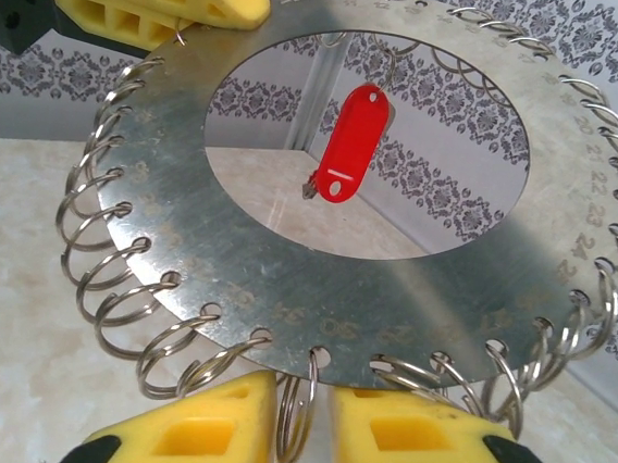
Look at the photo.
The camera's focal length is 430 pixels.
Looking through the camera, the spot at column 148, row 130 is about 11 centimetres away.
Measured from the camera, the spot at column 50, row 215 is 44 centimetres away.
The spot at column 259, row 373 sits 9 centimetres from the camera.
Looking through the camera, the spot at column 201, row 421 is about 7 centimetres away.
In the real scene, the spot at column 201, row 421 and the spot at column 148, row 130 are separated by 7 centimetres, point to point.
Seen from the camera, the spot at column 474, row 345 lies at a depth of 8 centimetres.
